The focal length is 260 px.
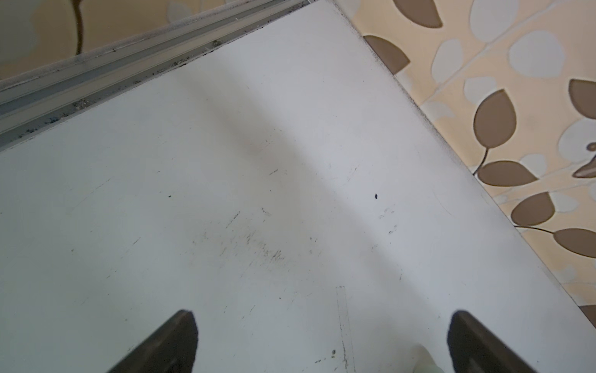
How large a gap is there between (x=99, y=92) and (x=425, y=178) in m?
0.455

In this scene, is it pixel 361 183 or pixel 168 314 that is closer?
pixel 168 314

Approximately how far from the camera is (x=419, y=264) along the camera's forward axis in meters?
0.361

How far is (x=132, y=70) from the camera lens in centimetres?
29.1

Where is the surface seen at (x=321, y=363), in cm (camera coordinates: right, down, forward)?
(2.4, 16.2, 25.7)

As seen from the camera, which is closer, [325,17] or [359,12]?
[325,17]

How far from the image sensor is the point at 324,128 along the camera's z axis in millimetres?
359

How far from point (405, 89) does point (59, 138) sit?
540 mm

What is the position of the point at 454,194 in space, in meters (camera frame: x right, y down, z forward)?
(0.299, 0.013, 0.462)

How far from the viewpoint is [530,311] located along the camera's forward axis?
455mm

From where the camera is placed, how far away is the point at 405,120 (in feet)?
1.510

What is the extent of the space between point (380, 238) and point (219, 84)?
27.0cm

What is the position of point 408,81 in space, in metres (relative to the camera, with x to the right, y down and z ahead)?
(0.233, -0.206, 0.511)

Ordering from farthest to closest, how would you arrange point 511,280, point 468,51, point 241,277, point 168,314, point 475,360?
point 511,280, point 468,51, point 241,277, point 168,314, point 475,360

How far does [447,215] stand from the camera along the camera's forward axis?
42.9cm

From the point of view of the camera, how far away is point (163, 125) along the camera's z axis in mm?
262

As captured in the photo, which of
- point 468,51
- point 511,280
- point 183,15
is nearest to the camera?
point 183,15

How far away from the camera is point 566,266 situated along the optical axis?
545mm

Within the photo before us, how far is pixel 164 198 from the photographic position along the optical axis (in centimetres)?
24.3

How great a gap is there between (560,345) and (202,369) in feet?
2.197

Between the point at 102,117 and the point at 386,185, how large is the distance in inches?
13.41

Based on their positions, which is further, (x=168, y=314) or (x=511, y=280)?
(x=511, y=280)

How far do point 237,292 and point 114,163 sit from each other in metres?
0.148
